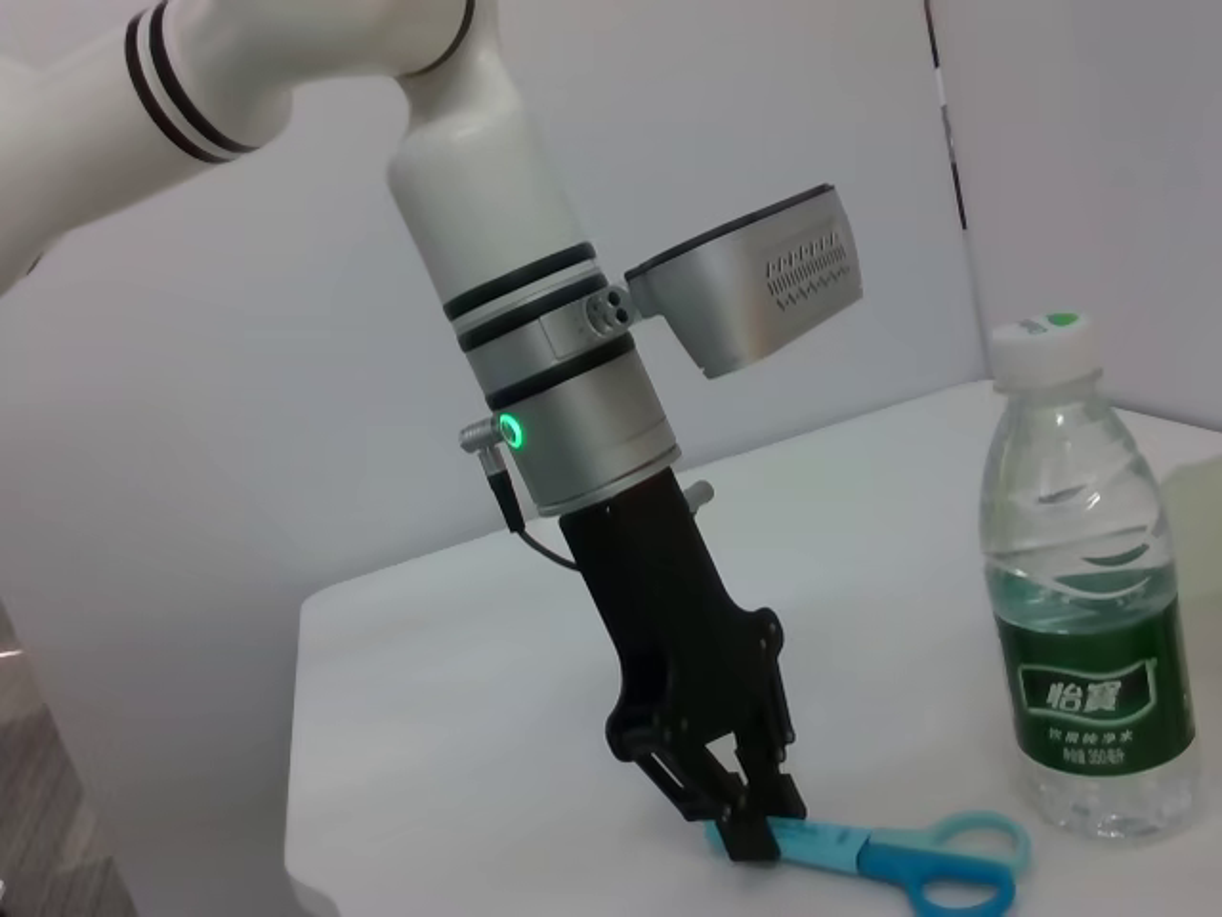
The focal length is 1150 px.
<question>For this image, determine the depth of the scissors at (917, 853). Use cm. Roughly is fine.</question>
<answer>41 centimeters</answer>
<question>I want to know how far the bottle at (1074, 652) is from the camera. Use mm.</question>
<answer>385 millimeters</answer>
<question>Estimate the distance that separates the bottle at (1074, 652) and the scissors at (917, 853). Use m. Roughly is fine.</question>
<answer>0.09 meters</answer>
